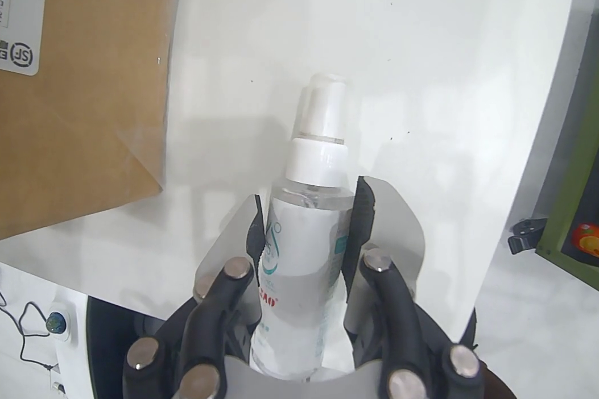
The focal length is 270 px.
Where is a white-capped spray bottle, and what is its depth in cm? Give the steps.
Pixel: (310, 204)
Opposite edges: (267, 220), (348, 233)
Size in pixels = √((348 - 267)² + (233 - 220)²) = 82 px
Real size ≈ 3.4 cm
Depth = focal length · real size / size in pixels = 270 · 3.4 / 82 = 11.2 cm
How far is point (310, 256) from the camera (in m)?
0.11
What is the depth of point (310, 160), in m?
0.11
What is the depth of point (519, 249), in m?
0.62
